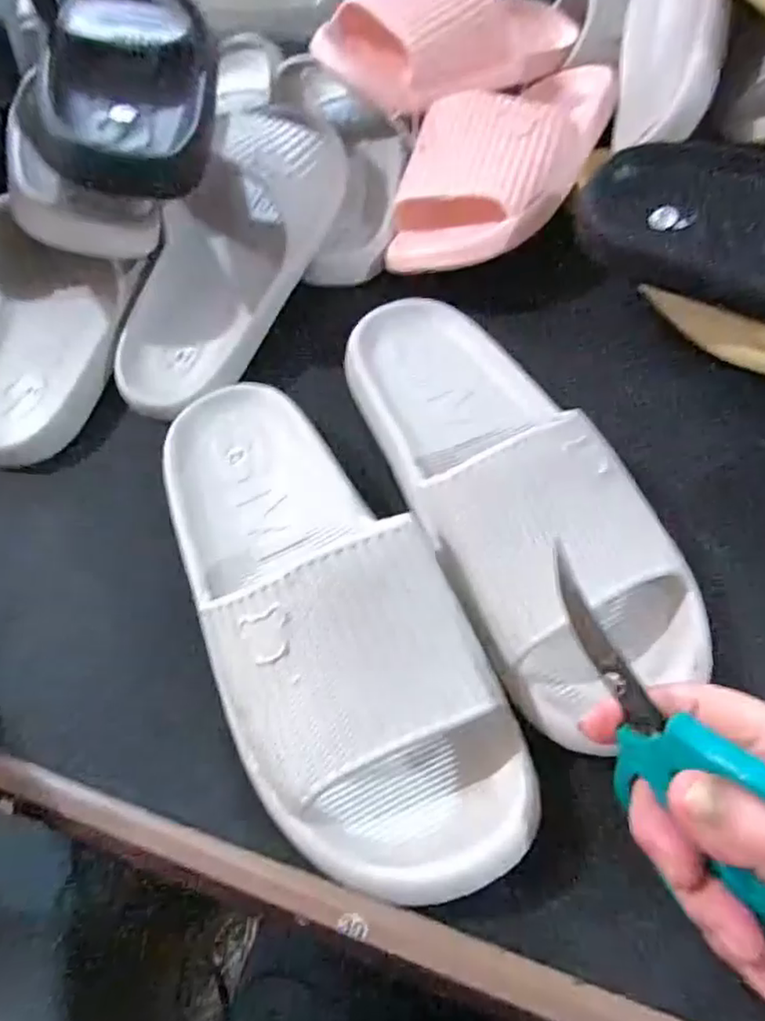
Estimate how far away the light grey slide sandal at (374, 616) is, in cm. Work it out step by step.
Edges: (207, 394), (457, 899)
True size ≈ 26.6 cm
Size in the image = sqrt((457 - 207)^2 + (899 - 394)^2) = 563 px
Focal length ≈ 620 px
Distance = focal length * true size / size in the image = 620 * 26.6 / 563 = 29.3 cm
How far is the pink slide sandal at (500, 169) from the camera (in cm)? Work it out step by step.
Edges: (385, 267), (614, 72)
True size ≈ 21.7 cm
Size in the image = sqrt((614 - 385)^2 + (267 - 72)^2) = 301 px
Distance = focal length * true size / size in the image = 620 * 21.7 / 301 = 44.7 cm
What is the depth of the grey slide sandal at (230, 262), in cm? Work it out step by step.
Edges: (308, 115), (135, 412)
True size ≈ 22.7 cm
Size in the image = sqrt((308 - 135)^2 + (412 - 115)^2) = 344 px
Distance = focal length * true size / size in the image = 620 * 22.7 / 344 = 40.9 cm
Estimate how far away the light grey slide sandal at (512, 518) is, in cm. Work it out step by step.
Edges: (374, 308), (612, 753)
True size ≈ 25.9 cm
Size in the image = sqrt((612 - 374)^2 + (753 - 308)^2) = 505 px
Distance = focal length * true size / size in the image = 620 * 25.9 / 505 = 31.8 cm
